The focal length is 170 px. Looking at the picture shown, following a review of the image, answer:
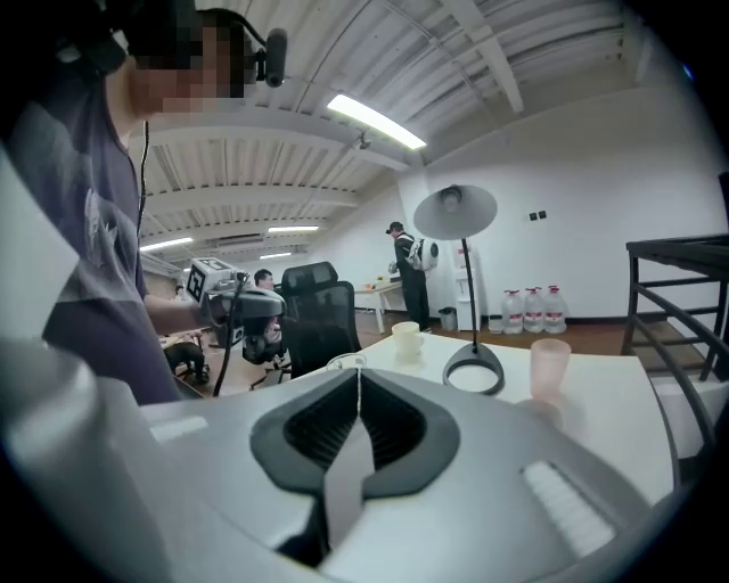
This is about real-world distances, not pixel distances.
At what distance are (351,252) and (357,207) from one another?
1121mm

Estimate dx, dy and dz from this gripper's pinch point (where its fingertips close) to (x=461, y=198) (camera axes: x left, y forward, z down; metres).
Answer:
(-0.196, 0.172, -0.219)

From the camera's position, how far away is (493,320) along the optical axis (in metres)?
1.858

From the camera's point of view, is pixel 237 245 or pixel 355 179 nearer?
pixel 355 179

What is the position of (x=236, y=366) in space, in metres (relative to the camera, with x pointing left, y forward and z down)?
(2.035, 2.243, 1.294)

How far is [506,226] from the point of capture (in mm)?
1787

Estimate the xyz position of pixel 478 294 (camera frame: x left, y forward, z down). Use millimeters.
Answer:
(-1611, 2108, 117)

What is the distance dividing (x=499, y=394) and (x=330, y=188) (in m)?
4.104

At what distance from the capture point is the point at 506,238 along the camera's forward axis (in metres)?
1.814

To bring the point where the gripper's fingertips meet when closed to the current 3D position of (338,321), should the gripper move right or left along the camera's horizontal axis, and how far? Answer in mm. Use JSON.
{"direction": "left", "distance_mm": 144}

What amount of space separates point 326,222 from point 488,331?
4.919m

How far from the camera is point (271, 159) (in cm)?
207.7

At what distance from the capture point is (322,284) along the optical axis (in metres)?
1.067

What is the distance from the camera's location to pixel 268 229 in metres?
3.711

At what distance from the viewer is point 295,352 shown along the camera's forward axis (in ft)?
3.119

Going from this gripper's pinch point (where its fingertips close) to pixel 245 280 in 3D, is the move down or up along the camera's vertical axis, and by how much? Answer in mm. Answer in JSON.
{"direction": "up", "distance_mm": 63}

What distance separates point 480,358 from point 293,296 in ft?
3.179

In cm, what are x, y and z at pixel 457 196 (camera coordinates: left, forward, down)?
(-17.9, 27.9, -17.0)

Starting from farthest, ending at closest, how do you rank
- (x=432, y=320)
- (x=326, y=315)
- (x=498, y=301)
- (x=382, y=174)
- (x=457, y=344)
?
(x=382, y=174), (x=432, y=320), (x=498, y=301), (x=326, y=315), (x=457, y=344)

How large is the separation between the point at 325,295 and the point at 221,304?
0.835 m

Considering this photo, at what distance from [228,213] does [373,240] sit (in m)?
3.398

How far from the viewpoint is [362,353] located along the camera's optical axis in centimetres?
60.1

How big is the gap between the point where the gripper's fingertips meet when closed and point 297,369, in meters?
1.016

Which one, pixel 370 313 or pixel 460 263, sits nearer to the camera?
pixel 460 263

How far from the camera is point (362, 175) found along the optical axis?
3.199 meters

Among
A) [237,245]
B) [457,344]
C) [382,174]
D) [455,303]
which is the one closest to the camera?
[457,344]

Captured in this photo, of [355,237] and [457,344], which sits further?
[355,237]
